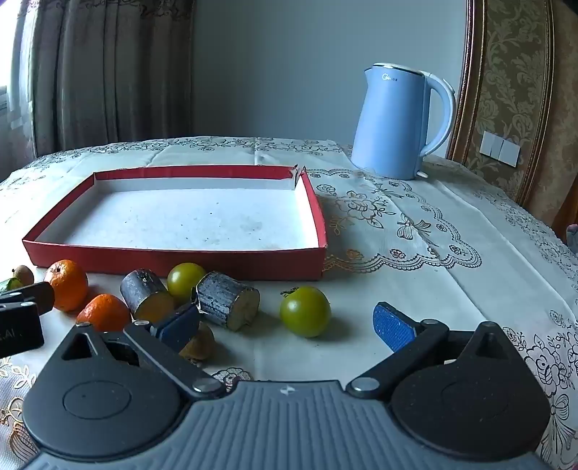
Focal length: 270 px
**Which side of the green tomato at (x=305, y=311) needs a block so the blue kettle can't slide sideways into it, left or right, from the camera's view?**
Right

**Would the blue kettle survive a crop that discards the right half of the image?**
No

**Someone says the blue kettle is farther from the camera than the smaller tangerine at (x=105, y=313). Are they right?**
Yes

**If you pull the smaller tangerine at (x=105, y=313) toward the centre of the photo, on which side of it are you, left or right?**
Right

**Does nudging the green tomato at (x=305, y=311) toward the right edge of the picture mean closing in on the smaller tangerine at (x=105, y=313) sideways?**
No

